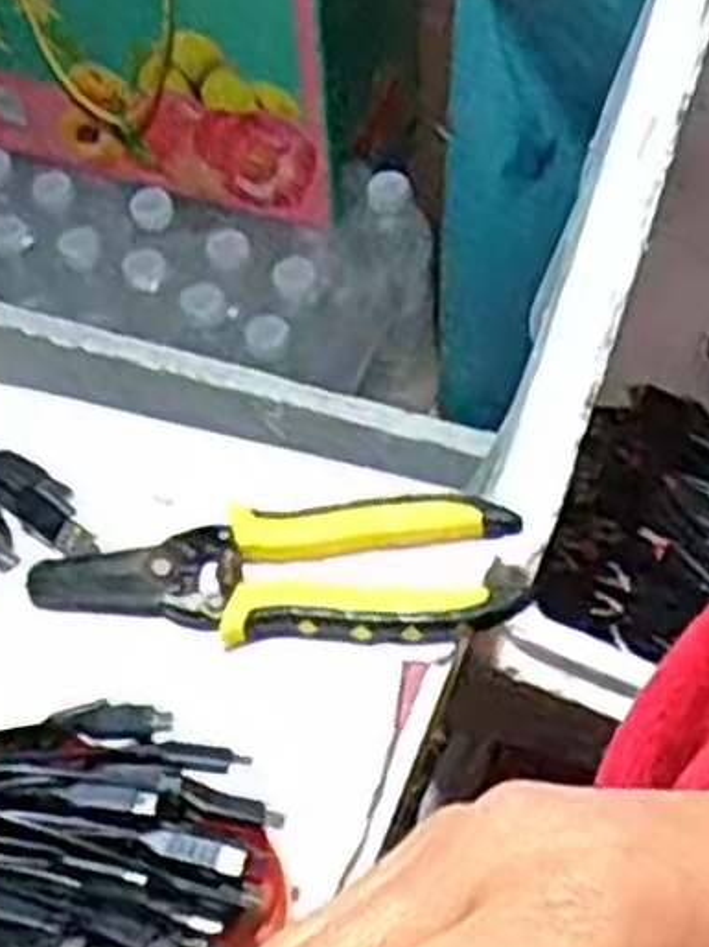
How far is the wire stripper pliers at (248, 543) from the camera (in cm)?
48.9
